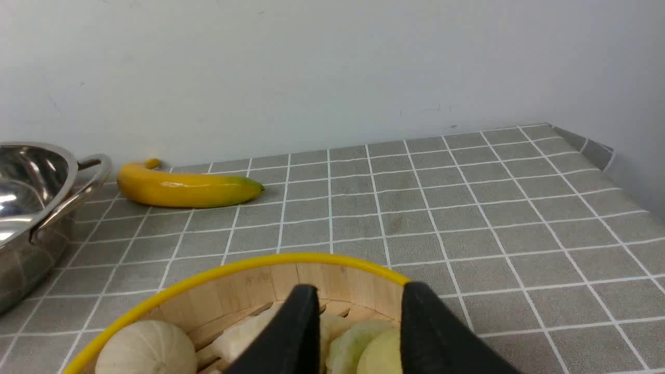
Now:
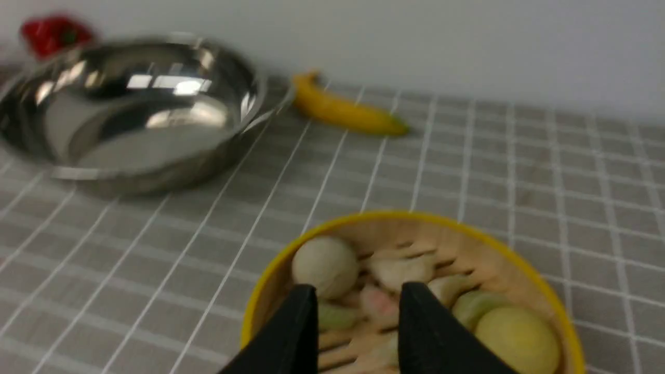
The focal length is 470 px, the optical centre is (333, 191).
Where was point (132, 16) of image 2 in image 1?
out of view
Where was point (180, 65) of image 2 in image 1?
out of view
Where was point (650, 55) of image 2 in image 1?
[472, 64]
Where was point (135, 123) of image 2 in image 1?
out of view
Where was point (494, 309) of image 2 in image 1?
[369, 342]
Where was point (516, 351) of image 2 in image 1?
out of view
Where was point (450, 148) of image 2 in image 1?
[310, 197]
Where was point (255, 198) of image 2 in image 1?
[77, 309]
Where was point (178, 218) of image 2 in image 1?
out of view
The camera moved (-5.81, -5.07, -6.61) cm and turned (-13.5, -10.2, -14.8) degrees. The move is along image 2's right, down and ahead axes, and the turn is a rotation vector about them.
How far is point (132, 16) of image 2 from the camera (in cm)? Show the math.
Match in image 1: out of view, so can't triangulate
Estimated depth ≈ 58.6 cm
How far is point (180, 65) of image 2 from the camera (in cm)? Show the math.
Match in image 1: out of view, so can't triangulate
Estimated depth ≈ 56.9 cm
